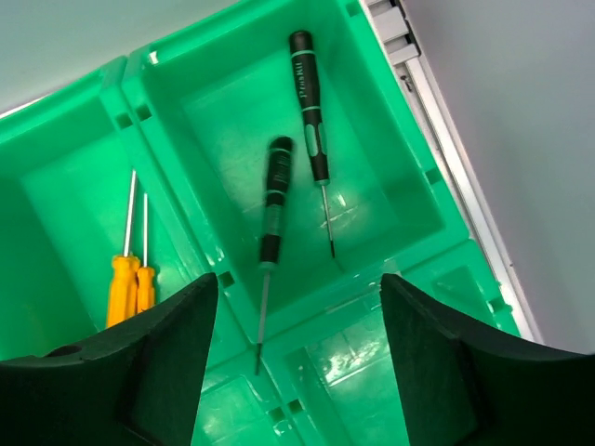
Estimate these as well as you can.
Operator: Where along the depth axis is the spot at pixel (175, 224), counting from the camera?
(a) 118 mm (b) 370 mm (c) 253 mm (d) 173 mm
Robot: d
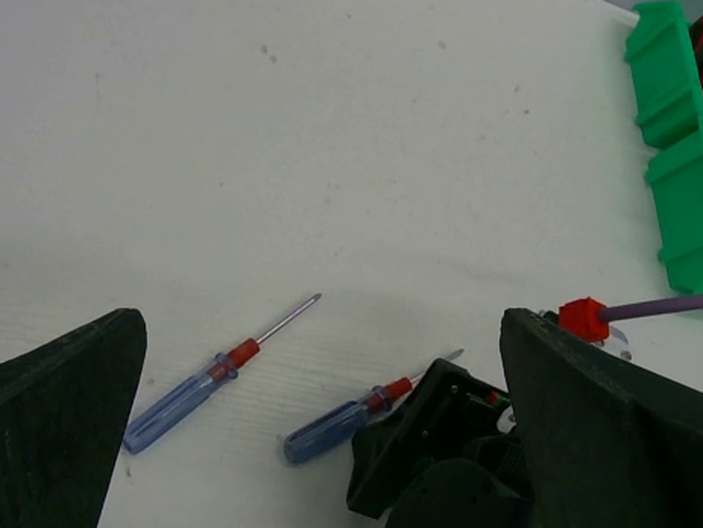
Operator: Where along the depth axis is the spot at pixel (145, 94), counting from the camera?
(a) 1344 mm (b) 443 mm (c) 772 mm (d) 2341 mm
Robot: b
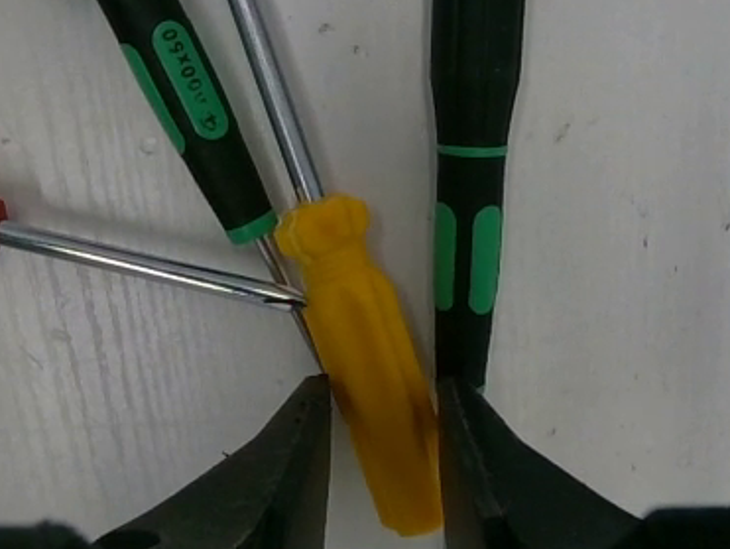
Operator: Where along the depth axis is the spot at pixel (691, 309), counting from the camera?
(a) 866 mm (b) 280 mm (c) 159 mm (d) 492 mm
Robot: c
